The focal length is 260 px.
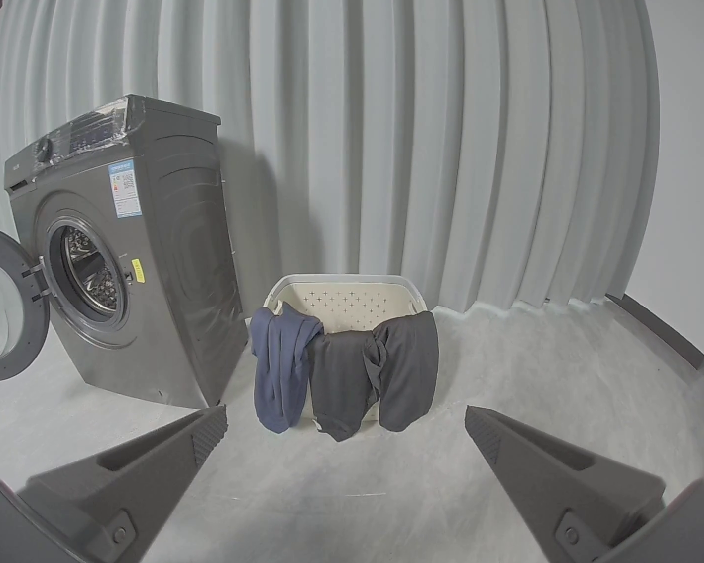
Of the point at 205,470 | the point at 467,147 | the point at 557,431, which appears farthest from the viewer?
the point at 467,147

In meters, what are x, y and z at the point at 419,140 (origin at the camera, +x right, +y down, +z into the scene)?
(0.262, -0.536, 0.891)

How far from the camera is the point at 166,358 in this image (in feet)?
1.841

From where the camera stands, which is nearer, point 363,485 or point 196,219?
point 363,485

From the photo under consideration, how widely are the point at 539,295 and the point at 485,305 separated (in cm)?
31.2

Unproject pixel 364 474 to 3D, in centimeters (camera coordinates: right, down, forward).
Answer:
(3.6, 47.3, 54.3)

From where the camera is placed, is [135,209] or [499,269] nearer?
[135,209]

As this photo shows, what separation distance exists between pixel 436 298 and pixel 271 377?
0.881m

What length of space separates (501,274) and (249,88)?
1.343 metres

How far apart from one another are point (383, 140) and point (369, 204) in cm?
24.9

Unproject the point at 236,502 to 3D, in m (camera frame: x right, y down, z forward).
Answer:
(-0.262, 0.517, 0.447)

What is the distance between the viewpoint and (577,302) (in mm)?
1256

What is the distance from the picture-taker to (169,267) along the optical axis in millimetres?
493

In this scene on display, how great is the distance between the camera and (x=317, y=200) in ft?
3.216

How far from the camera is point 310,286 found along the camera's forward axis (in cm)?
76.0

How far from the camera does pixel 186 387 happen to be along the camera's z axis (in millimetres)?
610

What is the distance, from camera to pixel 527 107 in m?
0.809

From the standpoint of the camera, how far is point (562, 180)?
935 mm

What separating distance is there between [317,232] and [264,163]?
1.124 ft

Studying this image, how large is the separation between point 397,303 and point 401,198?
1.432ft

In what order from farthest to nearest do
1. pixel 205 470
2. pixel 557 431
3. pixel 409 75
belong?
pixel 409 75 → pixel 557 431 → pixel 205 470

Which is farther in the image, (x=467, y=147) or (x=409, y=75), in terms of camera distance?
(x=467, y=147)

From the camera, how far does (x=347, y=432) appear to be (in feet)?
1.915
